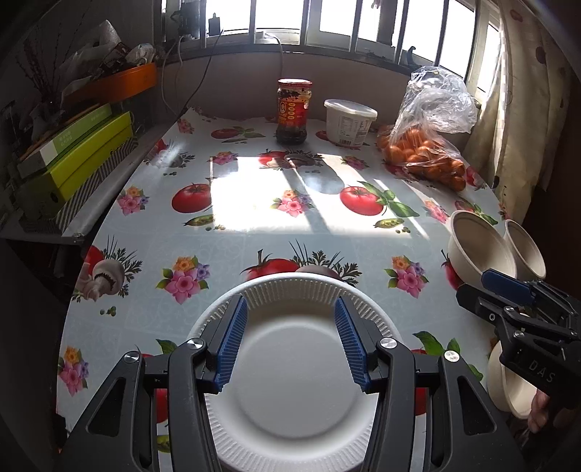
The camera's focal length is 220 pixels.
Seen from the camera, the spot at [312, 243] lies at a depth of 25.5 centimeters.
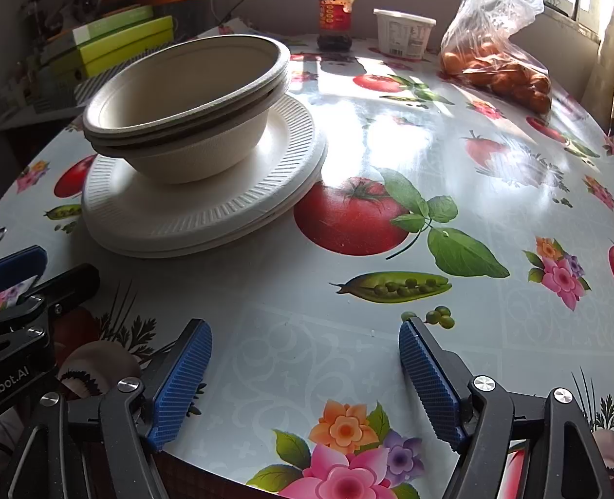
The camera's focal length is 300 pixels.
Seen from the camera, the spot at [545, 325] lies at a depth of 11.8 centimeters.
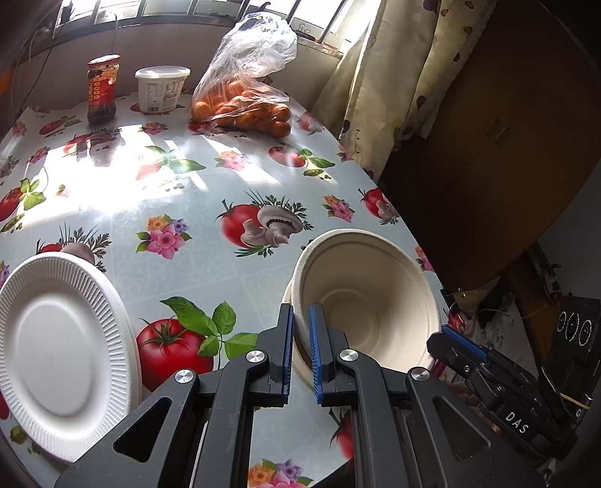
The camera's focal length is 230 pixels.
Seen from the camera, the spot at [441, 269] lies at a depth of 89.3 centimeters.
